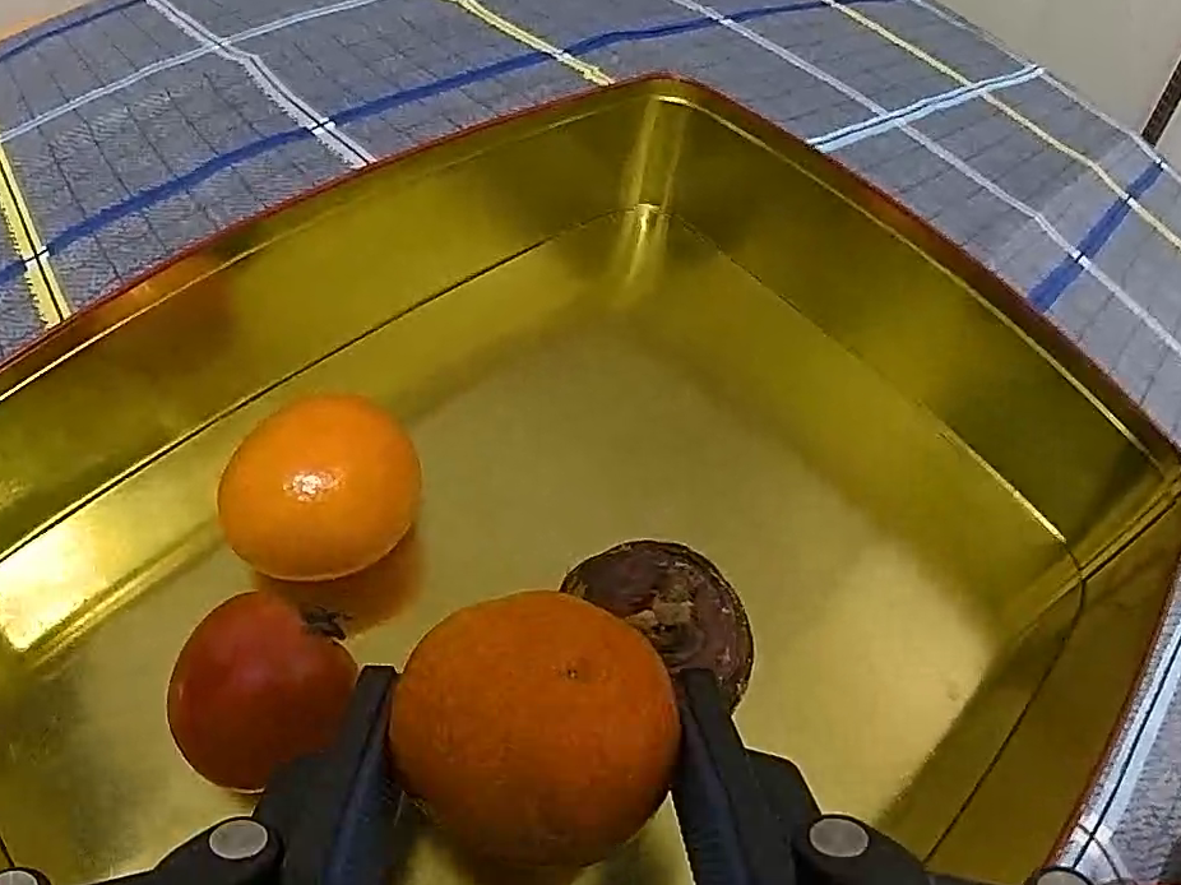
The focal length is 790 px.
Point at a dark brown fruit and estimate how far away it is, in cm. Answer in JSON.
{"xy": [685, 599], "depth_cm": 12.9}
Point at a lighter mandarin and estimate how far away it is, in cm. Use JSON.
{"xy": [318, 487], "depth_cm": 13.4}
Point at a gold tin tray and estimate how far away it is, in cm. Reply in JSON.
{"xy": [985, 287], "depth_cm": 15.8}
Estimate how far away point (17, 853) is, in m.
0.116
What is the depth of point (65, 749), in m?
0.130
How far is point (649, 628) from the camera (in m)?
0.125
